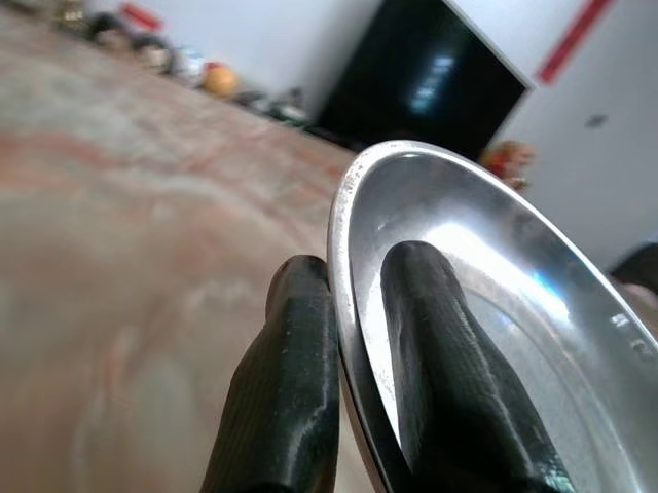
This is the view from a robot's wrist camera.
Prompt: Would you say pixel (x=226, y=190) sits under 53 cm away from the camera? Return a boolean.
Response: true

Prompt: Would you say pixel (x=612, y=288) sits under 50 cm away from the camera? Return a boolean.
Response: true

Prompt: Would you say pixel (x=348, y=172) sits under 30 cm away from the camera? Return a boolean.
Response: true

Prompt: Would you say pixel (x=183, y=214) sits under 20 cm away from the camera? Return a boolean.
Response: false

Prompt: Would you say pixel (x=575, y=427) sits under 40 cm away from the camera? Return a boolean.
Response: true

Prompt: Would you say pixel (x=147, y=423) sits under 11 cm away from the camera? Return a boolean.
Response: false

